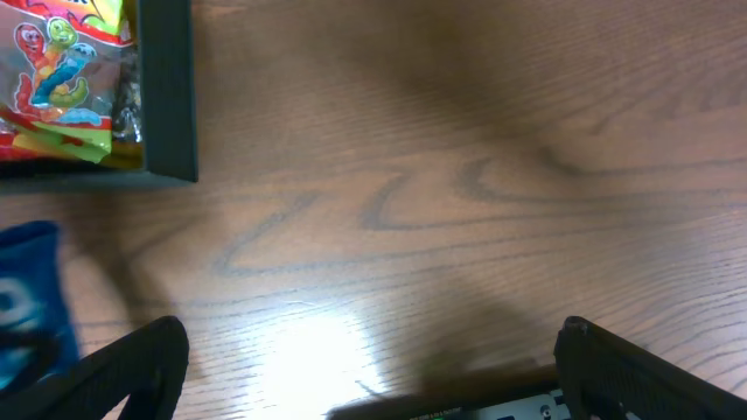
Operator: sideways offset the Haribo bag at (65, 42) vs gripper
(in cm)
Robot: left 20.7 cm
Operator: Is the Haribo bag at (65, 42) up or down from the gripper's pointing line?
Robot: up
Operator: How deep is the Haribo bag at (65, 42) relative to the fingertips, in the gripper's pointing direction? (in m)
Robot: 0.204 m
